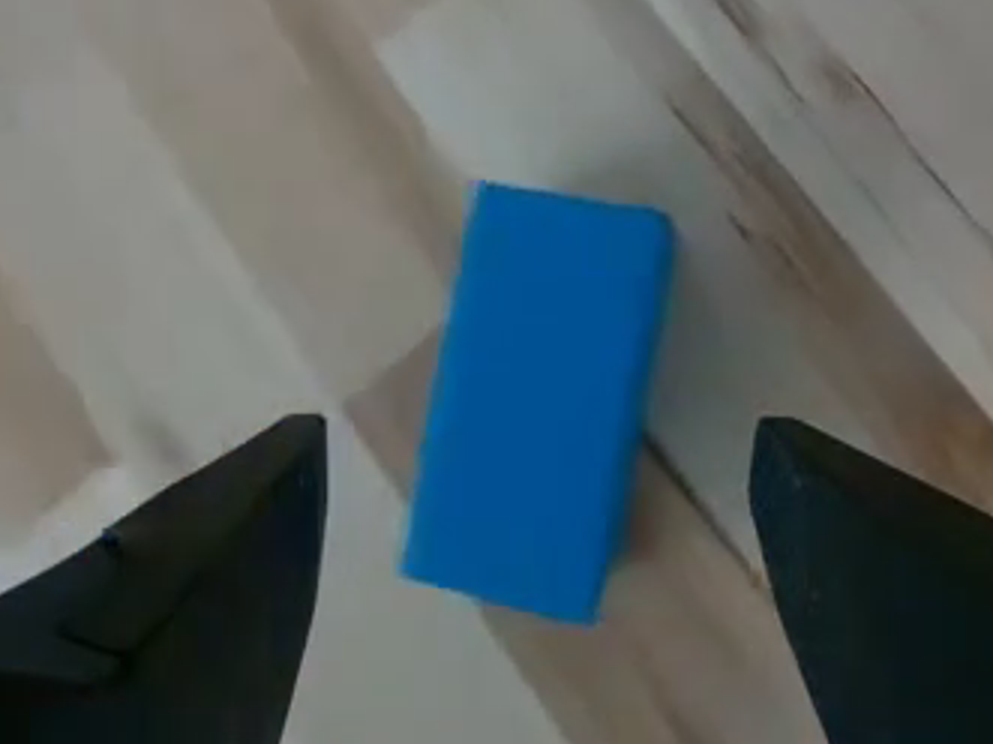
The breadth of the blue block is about 3 centimeters.
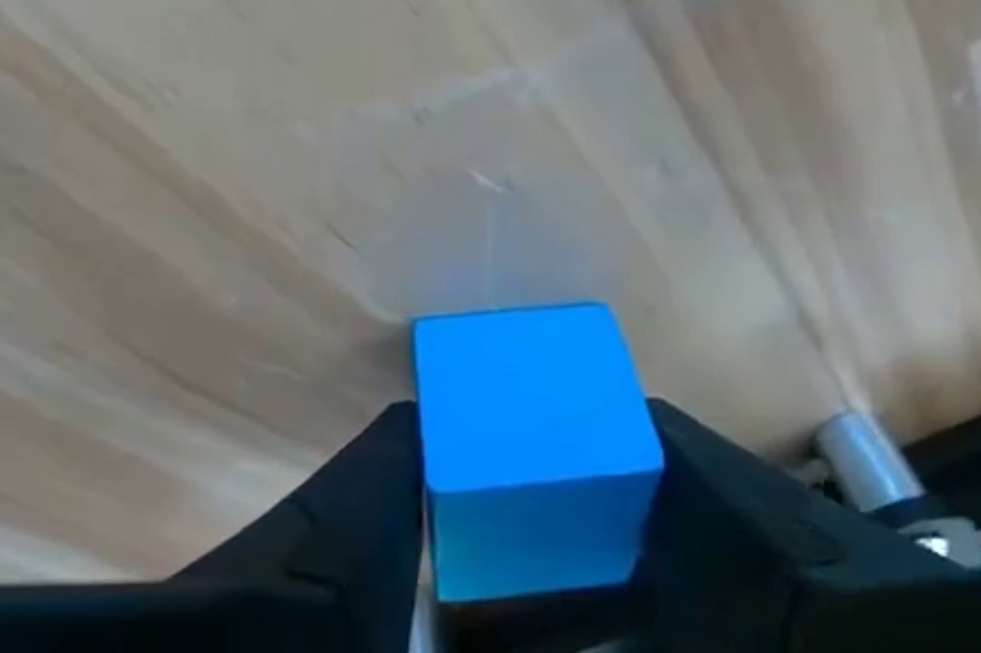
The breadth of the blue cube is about 3 centimeters.
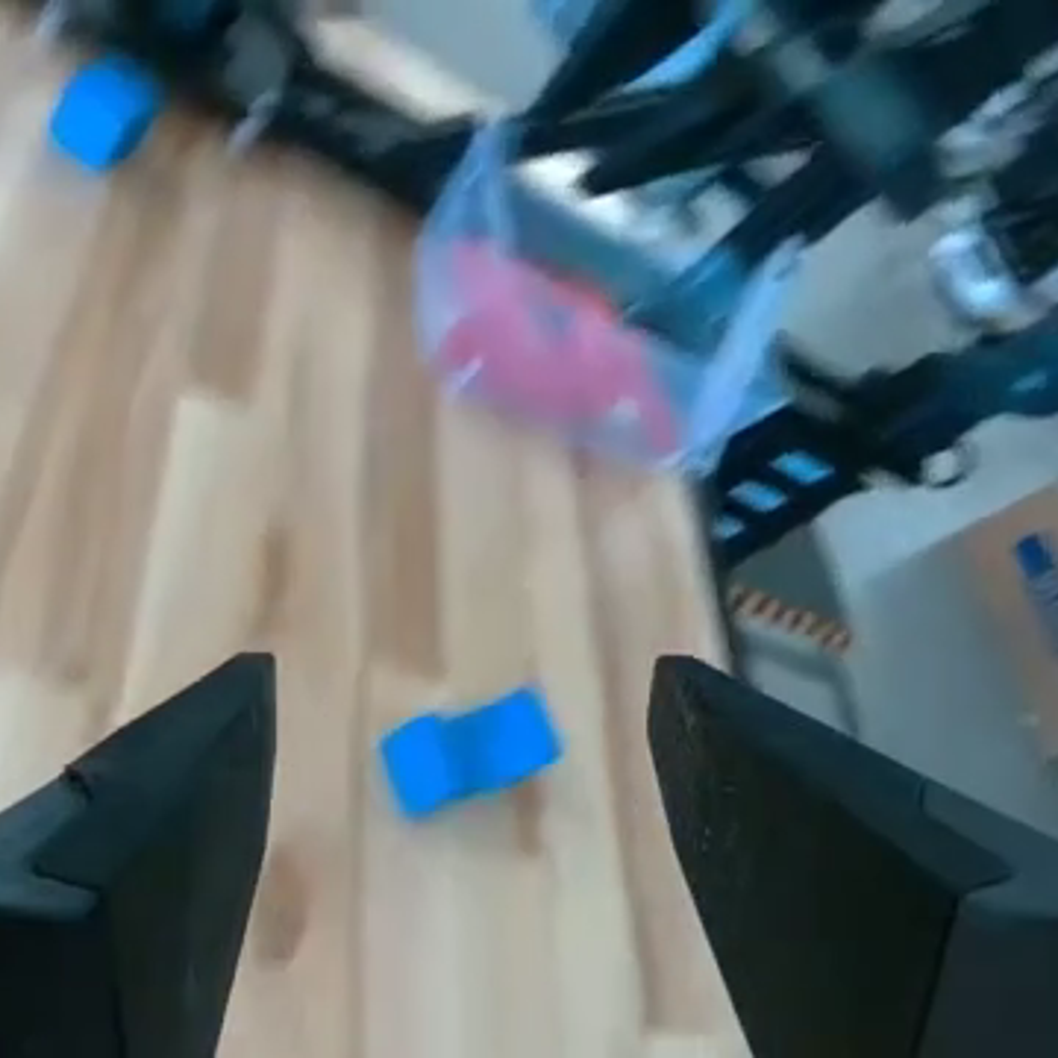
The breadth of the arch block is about 3 centimeters.
